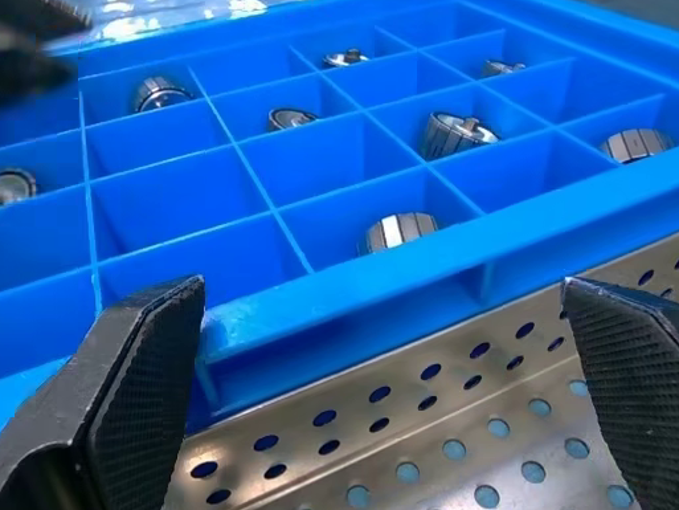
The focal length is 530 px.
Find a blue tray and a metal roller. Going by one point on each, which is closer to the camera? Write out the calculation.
Blue tray: pixel (175, 191), depth: about 19.5 cm
Metal roller: pixel (395, 231), depth: about 15.6 cm
Depths: 15.6 < 19.5
Closer: metal roller
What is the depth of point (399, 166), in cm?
20.1
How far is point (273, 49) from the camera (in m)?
0.294
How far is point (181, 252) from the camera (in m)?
0.153
